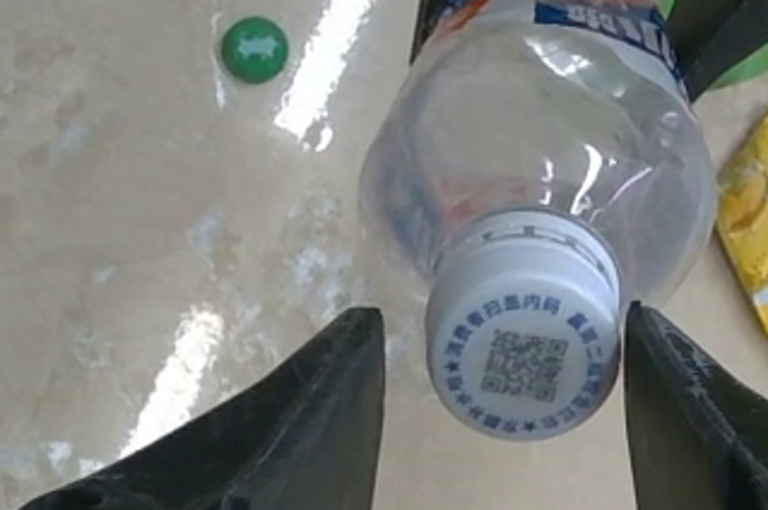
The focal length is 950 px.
**Looking at the gripper camera image, is the white cap seen at column 526, row 285 narrower than 13 millimeters?
A: Yes B: No**
B

**If the white cap seen at column 526, row 285 were picked up and set down at the green cap seen at column 253, row 49, which way would it have moved across the image: left or right?
A: right B: left**
B

**To get to the white cap seen at column 526, row 285, what vertical direction in the photo does the green cap seen at column 253, row 49 need to move in?
A: up B: down**
B

**Would the green cap seen at column 253, row 49 be narrow enough for fingers opened to 15 millimeters?
A: No B: Yes**
A

**versus the green cap seen at column 253, row 49, is the white cap seen at column 526, row 285 farther or closer in camera depth?
A: farther B: closer**
B

